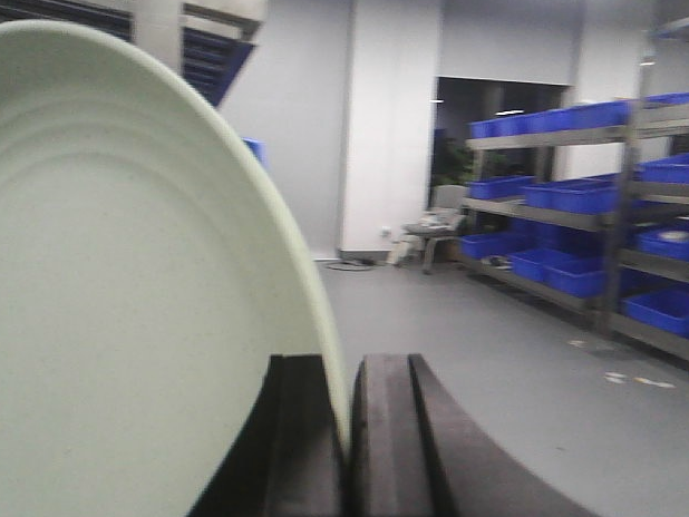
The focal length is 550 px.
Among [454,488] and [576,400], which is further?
[576,400]

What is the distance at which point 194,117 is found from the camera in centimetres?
13.8

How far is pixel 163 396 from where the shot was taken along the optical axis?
0.176 m

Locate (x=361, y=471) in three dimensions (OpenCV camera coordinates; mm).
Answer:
(3, 31, 82)

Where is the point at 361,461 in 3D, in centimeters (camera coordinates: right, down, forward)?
(0.3, 3.0, 8.4)

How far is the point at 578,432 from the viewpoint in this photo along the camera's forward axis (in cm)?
211.7

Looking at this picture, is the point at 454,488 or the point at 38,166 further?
the point at 38,166

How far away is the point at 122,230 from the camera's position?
176 mm

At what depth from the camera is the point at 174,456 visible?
0.174 meters

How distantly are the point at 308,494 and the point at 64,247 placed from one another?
144mm

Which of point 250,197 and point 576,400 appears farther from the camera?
point 576,400

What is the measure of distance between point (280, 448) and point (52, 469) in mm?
142

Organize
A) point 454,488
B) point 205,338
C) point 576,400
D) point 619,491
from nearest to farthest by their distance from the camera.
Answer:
point 454,488
point 205,338
point 619,491
point 576,400

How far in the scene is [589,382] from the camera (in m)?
2.533

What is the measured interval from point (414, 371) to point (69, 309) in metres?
0.131

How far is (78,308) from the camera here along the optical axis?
0.603 ft

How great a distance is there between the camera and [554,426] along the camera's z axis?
2.169m

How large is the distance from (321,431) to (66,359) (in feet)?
0.436

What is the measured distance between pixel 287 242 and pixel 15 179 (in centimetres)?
11.9

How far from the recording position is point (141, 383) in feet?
0.585

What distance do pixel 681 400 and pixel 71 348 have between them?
2724 mm

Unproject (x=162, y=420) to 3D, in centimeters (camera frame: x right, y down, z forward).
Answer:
(-5.7, 5.1, 17.7)

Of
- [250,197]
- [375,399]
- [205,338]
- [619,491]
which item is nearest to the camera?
[375,399]
